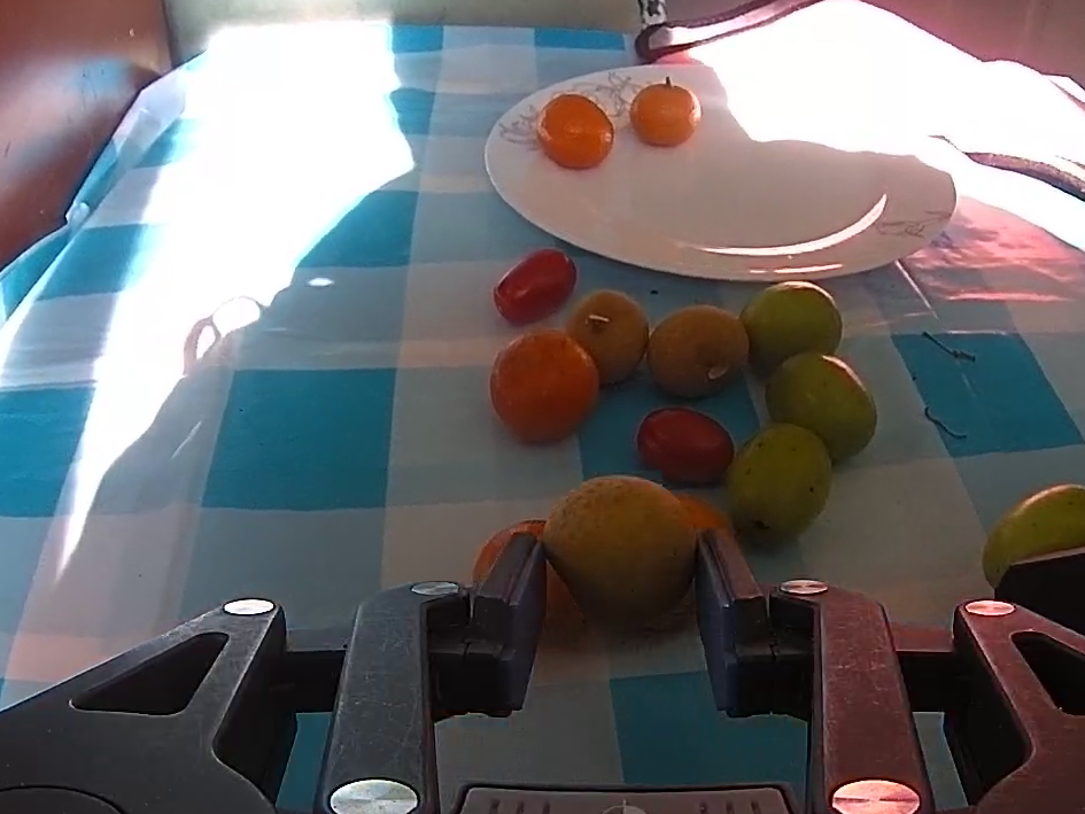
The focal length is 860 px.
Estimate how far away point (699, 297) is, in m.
0.30
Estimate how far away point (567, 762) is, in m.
0.18
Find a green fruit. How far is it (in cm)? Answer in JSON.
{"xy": [820, 394], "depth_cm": 23.9}
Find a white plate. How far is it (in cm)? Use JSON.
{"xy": [737, 208], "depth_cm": 34.6}
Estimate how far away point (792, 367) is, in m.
0.24
